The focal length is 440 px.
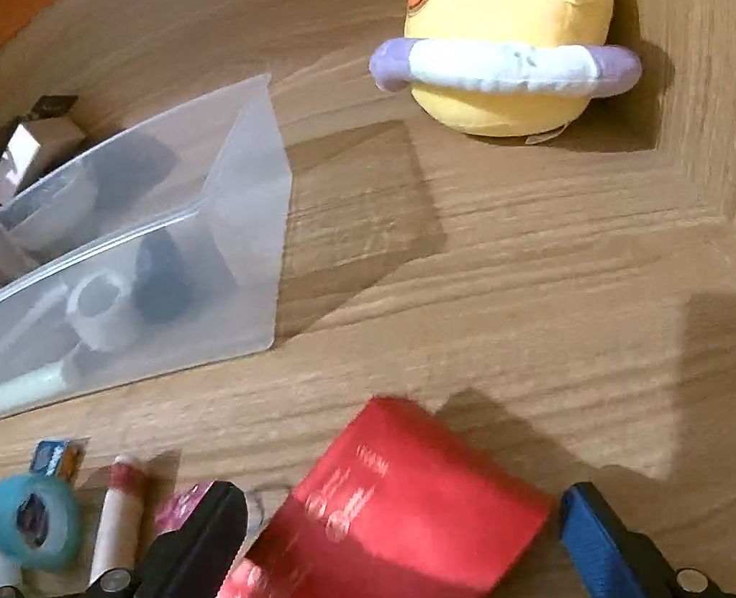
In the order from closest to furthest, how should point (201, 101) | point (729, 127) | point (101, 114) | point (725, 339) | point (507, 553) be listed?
point (507, 553), point (725, 339), point (729, 127), point (201, 101), point (101, 114)

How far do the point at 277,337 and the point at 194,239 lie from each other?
0.204 feet

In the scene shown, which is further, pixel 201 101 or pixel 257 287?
pixel 201 101

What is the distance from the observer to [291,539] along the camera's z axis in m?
0.097

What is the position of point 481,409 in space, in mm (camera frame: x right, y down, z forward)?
(37, 36, 138)

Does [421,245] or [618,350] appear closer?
[618,350]

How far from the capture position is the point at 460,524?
0.295 ft

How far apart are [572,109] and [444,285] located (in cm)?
14.2

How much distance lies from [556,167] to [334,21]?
0.712 ft

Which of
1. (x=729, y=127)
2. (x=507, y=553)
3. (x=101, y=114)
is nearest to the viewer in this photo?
(x=507, y=553)

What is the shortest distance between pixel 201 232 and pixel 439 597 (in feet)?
0.405

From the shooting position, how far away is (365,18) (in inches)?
12.28

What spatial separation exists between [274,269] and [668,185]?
217 millimetres

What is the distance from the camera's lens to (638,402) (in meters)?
0.125

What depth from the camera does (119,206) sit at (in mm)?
284

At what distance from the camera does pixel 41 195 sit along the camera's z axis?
26.4 centimetres

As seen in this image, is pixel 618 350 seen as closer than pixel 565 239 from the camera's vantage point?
Yes

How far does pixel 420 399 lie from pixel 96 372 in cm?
15.0

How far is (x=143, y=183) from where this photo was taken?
275mm

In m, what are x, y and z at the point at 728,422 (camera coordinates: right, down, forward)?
(0.121, 0.036, 0.109)

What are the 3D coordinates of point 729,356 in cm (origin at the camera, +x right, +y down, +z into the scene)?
(13.5, 1.5, 12.5)

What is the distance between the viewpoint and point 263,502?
0.431 feet

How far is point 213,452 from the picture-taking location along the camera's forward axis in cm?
15.0
